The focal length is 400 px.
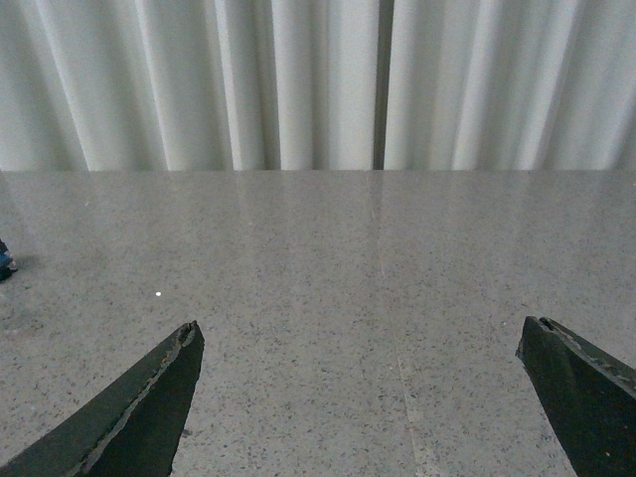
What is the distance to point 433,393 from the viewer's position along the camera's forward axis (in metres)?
0.28

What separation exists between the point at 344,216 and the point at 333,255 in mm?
101

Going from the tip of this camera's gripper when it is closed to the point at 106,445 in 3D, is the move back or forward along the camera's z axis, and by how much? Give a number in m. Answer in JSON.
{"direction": "back", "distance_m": 0.038}

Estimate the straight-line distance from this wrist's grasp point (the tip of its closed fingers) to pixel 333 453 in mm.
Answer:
176

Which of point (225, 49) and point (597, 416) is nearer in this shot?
point (597, 416)

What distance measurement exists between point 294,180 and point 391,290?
0.31 metres

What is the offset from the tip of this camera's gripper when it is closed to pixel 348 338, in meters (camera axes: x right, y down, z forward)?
(0.017, 0.056, 0.226)

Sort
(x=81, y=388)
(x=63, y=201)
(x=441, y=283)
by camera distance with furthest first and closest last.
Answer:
(x=63, y=201) → (x=441, y=283) → (x=81, y=388)

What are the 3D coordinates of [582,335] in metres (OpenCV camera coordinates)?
(0.222, 0.077, 0.328)

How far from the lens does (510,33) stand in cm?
59.9

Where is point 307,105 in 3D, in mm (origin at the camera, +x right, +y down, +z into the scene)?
(-18, -225, 646)

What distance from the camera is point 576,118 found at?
66.3cm

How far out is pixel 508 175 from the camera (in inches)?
25.55

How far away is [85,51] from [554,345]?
745 mm

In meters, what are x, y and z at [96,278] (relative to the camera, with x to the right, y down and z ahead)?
(-0.226, 0.036, 0.401)

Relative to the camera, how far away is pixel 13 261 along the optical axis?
42.6cm

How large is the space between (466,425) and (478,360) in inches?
2.46

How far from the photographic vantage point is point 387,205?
0.55m

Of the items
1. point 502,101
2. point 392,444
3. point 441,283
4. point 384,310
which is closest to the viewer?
point 392,444

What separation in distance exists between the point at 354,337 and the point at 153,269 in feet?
0.74

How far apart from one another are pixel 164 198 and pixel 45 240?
0.16 meters

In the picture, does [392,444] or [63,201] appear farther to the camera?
[63,201]

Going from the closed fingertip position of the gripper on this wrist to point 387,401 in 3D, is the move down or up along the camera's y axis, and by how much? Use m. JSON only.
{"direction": "down", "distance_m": 0.087}

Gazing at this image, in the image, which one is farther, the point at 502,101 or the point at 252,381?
the point at 502,101

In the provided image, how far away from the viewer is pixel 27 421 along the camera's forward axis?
0.26 m

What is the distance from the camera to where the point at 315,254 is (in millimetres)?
438

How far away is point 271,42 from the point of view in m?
0.61
